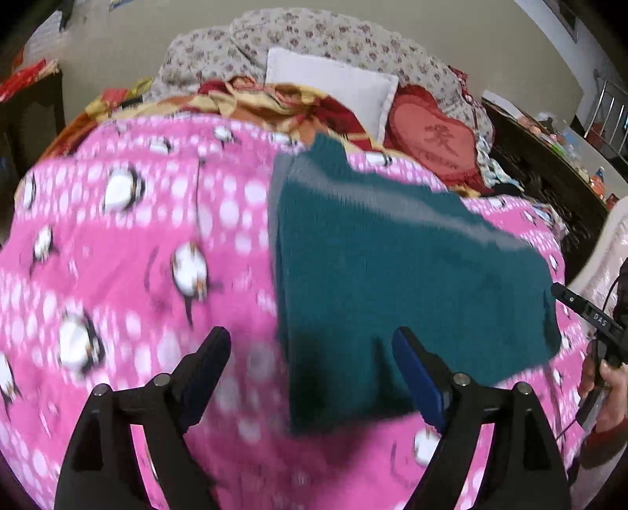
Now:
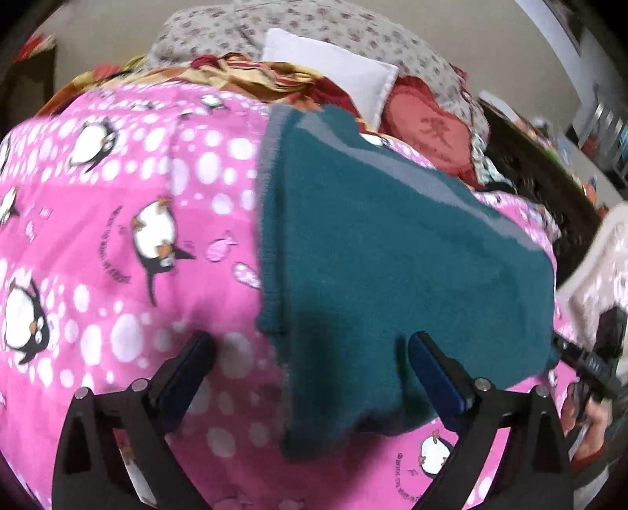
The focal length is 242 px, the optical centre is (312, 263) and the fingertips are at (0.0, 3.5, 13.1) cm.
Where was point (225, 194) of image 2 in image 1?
[244, 235]
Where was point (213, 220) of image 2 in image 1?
[236, 258]
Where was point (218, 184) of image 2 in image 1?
[238, 227]
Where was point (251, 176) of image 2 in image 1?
[265, 218]
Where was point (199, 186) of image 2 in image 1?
[222, 230]
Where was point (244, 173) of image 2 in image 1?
[259, 215]
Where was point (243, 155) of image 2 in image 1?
[257, 199]
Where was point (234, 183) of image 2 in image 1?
[251, 226]
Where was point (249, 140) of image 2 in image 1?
[261, 185]
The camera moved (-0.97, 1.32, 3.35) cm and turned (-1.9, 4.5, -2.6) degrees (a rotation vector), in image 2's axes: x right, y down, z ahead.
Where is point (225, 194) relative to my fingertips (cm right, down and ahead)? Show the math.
In image 1: (244, 235)
Lens distortion: too large to triangulate
Estimated depth ≈ 14.1 cm
Right of the camera ≈ -5.5 cm
Down from the camera ≈ -4.4 cm
From the fingertips = (right, down, depth) - fingertips = (-5.5, -4.4, 14.1) - (0.0, 3.5, 13.1) = (-5.5, -7.9, 1.0) cm
Is that point where the fingertips would close? no
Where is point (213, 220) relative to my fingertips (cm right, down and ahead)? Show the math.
In image 1: (236, 258)
Lens distortion: too large to triangulate
Estimated depth ≈ 13.6 cm
Right of the camera ≈ -6.0 cm
Down from the camera ≈ -2.6 cm
From the fingertips = (right, down, depth) - fingertips = (-6.0, -2.6, 13.6) - (0.0, 3.5, 13.1) = (-6.0, -6.1, 0.5) cm
Is that point where the fingertips would close? no
